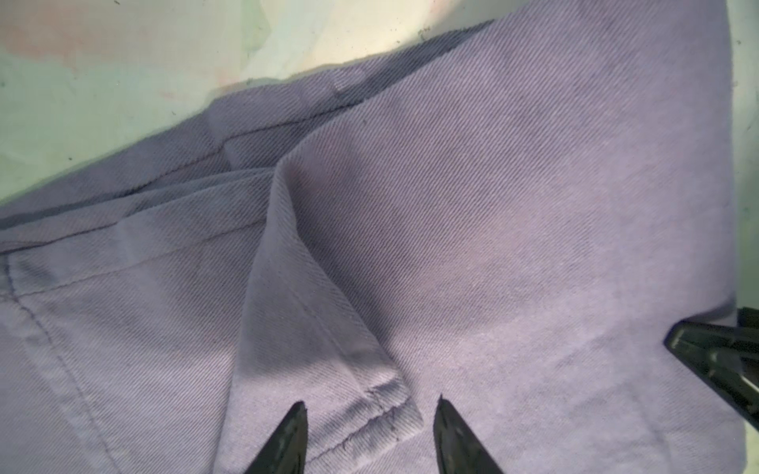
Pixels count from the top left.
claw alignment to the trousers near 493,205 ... Right: 49 mm, then up: 54 mm
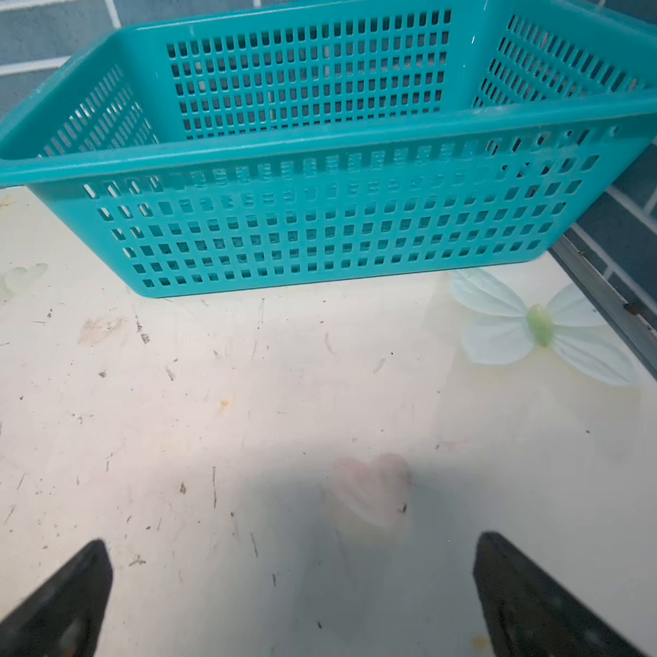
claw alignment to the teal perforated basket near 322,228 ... Right: 20 mm, then up: 47 mm
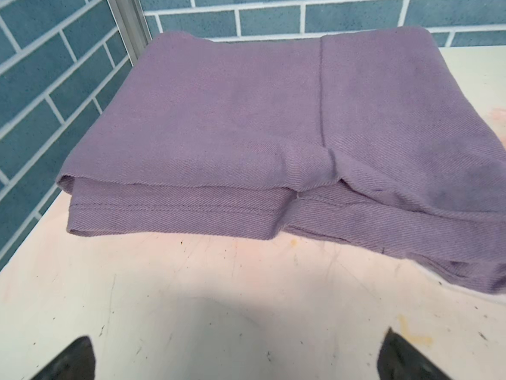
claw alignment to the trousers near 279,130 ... Right: 35 mm, then up: 4 mm
